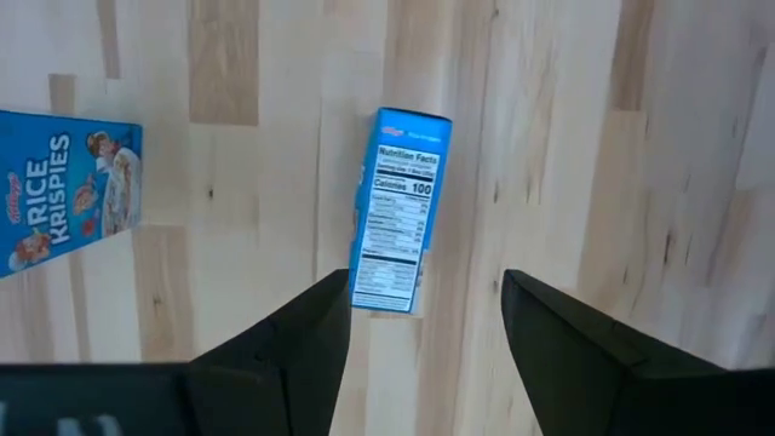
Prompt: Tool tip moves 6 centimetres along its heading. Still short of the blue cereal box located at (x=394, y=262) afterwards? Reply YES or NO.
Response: YES.

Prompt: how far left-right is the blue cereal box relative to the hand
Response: 1.0 centimetres left.

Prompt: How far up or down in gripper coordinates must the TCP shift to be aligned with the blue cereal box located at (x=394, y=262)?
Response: 5.4 centimetres down.

